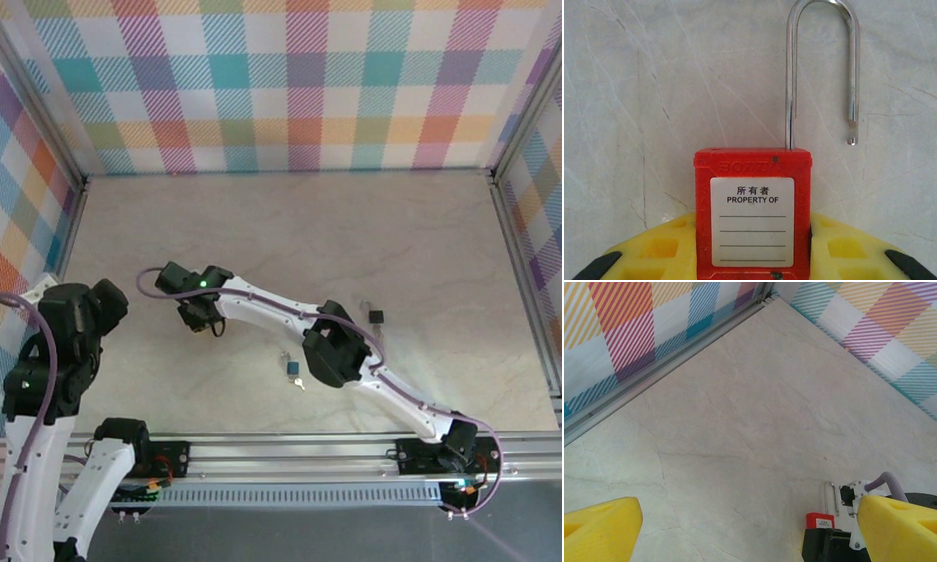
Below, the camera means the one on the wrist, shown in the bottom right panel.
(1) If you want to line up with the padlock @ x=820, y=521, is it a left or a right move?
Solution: right
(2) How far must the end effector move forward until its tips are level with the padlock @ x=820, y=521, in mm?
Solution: 175 millimeters
